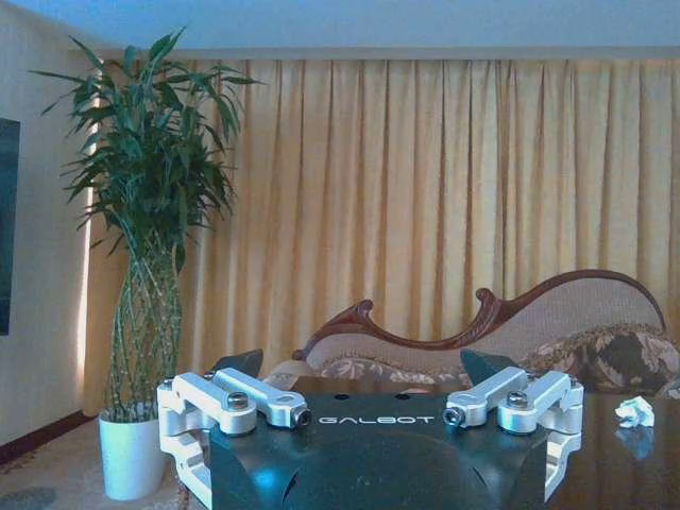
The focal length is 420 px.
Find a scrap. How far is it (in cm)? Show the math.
Pixel: (636, 410)
Edge pixels: (633, 398), (635, 426)
Apparent size = sqrt((635 - 633)**2 + (426 - 398)**2) = 28 px
Real size ~ 4.3 cm
Distance = focal length * real size / apparent size = 420 * 4.3 / 28 = 64.5 cm
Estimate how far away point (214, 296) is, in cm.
259.4
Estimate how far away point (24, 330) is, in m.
2.207
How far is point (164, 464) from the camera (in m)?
1.906
